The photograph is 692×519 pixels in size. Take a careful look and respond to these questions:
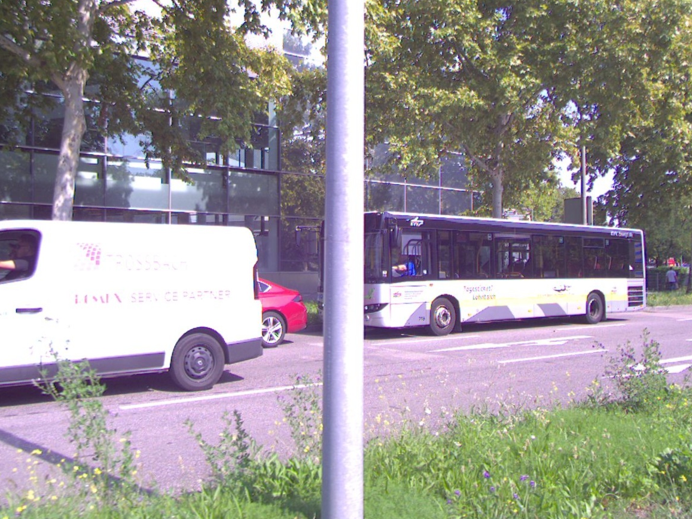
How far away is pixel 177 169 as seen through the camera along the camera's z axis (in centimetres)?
1704

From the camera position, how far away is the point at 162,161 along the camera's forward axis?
1816cm

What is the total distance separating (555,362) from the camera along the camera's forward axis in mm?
9192

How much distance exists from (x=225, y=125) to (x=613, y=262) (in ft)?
40.0

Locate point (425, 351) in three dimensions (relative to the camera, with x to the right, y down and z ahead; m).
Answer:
(1.34, 1.52, 10.24)

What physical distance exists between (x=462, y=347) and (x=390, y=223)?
9.87 ft

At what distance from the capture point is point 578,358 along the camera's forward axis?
951 cm

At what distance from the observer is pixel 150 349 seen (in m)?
6.42

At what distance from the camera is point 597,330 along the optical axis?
1418cm

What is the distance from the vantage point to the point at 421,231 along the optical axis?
536 inches

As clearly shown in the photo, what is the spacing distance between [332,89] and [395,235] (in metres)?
10.1

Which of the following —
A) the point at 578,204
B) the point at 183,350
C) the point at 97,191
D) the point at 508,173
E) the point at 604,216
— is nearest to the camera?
the point at 183,350

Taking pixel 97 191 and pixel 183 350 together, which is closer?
pixel 183 350

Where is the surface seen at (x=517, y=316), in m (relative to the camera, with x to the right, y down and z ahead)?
(5.19, 1.66, 18.61)

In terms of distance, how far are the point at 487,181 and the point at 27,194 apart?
16609mm

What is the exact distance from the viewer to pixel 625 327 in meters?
15.1

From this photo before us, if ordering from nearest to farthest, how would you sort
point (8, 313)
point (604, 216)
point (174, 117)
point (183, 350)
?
point (8, 313) → point (183, 350) → point (174, 117) → point (604, 216)

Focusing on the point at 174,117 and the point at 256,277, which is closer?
the point at 256,277

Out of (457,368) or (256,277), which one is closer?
(256,277)

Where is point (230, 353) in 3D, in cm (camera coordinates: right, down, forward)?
(-143, 112, 718)

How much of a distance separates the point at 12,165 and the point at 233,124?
58.5 feet

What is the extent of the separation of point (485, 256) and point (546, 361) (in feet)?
30.4

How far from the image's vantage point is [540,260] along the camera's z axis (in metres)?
18.8
